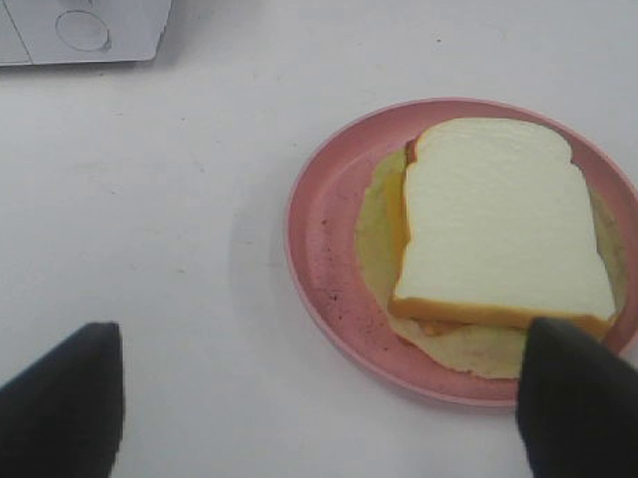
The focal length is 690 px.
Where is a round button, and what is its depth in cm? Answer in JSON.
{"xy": [80, 30], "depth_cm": 49.5}
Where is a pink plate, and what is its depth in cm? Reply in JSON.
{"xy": [335, 177], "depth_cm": 44.3}
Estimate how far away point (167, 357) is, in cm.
38.1
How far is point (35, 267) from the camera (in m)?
0.42
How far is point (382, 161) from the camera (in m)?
0.43
